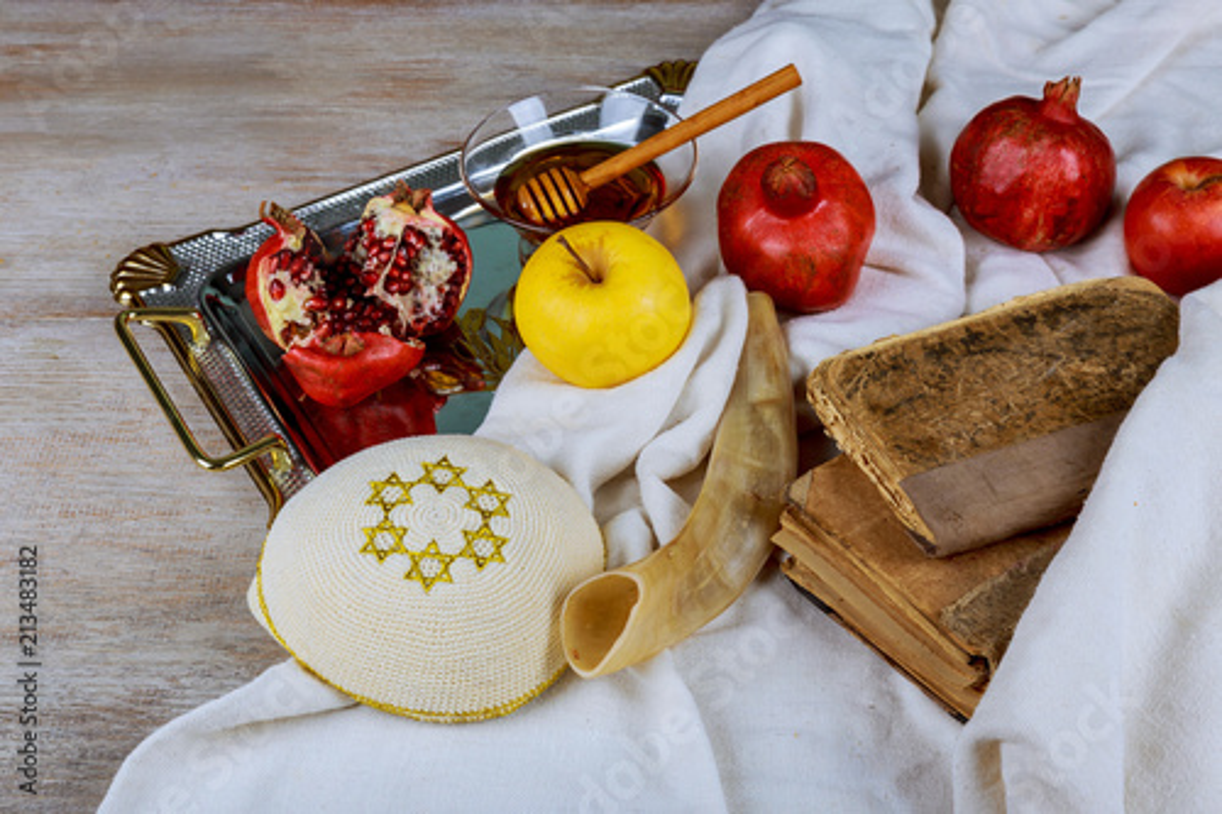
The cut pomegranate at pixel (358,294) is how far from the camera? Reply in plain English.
Approximately 876 millimetres.
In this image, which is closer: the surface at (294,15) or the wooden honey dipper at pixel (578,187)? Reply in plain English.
Looks like the wooden honey dipper at pixel (578,187).
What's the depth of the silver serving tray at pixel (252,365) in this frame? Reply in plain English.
Around 911 millimetres.
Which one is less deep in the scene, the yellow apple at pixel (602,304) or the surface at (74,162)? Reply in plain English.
The yellow apple at pixel (602,304) is the nearer one.
